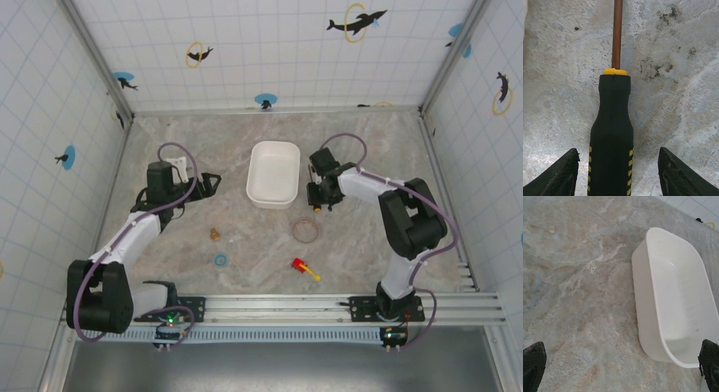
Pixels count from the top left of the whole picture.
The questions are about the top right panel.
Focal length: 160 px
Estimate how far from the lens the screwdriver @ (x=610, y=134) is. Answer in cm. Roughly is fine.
Approximately 8 centimeters
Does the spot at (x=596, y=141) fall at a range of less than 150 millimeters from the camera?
Yes
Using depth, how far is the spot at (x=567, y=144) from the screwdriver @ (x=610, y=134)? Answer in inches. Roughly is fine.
Approximately 2 inches
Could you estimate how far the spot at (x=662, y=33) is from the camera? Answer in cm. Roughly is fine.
Approximately 10 centimeters
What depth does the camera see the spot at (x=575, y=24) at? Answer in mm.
Approximately 100 millimeters
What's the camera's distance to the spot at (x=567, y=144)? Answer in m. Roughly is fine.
Approximately 0.11 meters
